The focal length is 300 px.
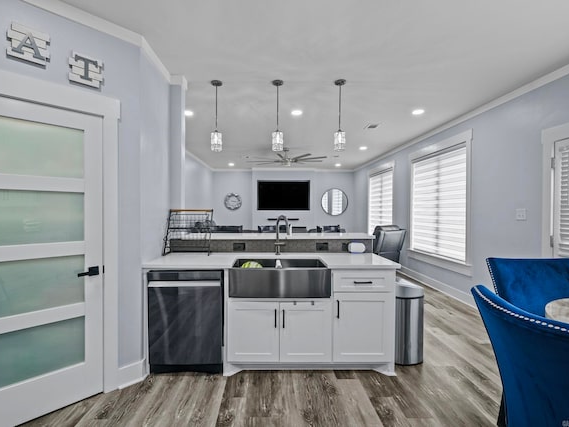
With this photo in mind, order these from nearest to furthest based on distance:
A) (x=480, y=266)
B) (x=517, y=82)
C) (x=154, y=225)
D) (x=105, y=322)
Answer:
(x=105, y=322)
(x=154, y=225)
(x=517, y=82)
(x=480, y=266)

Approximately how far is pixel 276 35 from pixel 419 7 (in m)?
0.98

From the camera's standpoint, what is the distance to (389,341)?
2.33 meters

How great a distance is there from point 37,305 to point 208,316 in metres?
1.07

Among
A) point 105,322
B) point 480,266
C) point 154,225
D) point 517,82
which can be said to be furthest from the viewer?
point 480,266

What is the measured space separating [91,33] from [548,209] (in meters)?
4.14

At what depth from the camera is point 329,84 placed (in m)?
3.17

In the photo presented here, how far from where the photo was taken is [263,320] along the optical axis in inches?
90.2

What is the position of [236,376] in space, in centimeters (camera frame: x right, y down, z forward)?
(-37, 124, 228)

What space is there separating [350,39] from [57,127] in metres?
2.16

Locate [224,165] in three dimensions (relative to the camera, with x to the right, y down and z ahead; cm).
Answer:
(-171, -136, 843)

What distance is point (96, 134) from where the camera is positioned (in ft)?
6.55

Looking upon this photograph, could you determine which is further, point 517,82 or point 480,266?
point 480,266

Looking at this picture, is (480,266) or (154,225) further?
(480,266)

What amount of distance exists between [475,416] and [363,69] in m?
2.80

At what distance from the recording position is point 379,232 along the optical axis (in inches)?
205

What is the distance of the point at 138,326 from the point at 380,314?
1.84 meters

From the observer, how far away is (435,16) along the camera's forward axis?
6.82 ft

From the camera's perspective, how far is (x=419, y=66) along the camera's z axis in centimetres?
280

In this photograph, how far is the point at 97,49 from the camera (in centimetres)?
201

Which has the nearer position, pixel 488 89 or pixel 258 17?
pixel 258 17

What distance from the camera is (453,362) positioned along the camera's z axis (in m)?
2.55

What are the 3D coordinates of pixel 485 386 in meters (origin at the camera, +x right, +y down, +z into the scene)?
(1.44, 1.24, 2.21)
